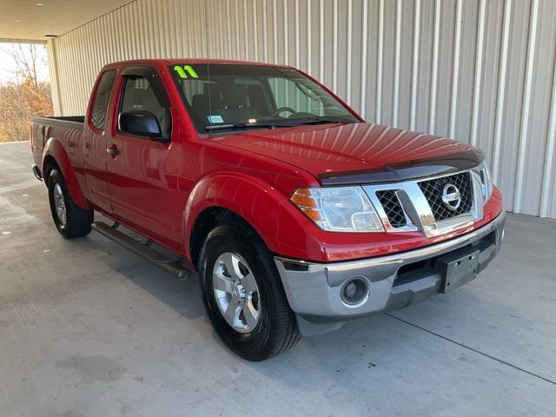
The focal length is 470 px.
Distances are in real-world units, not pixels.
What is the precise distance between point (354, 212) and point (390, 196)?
0.21 meters

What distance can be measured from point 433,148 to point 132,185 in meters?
2.18

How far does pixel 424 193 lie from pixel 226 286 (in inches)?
47.6

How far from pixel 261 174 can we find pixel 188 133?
81 centimetres

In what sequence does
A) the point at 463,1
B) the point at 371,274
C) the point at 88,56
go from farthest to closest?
1. the point at 88,56
2. the point at 463,1
3. the point at 371,274

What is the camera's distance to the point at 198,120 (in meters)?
3.09

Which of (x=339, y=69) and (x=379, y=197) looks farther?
(x=339, y=69)

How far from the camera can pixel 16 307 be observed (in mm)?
3498

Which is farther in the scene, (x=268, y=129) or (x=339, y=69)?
(x=339, y=69)

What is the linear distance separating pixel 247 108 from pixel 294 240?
1541 mm

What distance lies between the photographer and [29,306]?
11.6ft

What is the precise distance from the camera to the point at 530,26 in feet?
16.9

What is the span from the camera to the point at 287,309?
2383 millimetres

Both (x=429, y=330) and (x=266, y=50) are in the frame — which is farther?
(x=266, y=50)

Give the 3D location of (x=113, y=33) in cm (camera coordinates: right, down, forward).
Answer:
(-483, -514, 1394)

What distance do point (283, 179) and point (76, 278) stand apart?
2.59m

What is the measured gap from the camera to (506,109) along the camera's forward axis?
5512 millimetres

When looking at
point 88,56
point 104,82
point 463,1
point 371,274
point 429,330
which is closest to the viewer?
point 371,274

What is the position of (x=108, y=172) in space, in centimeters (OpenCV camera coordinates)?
(-141, -30, 393)

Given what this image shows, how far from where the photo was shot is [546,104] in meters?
5.21

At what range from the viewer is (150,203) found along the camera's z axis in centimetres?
340

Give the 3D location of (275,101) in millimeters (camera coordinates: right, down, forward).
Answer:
(-17, -841, 3723)

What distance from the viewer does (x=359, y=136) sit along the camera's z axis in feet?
9.84
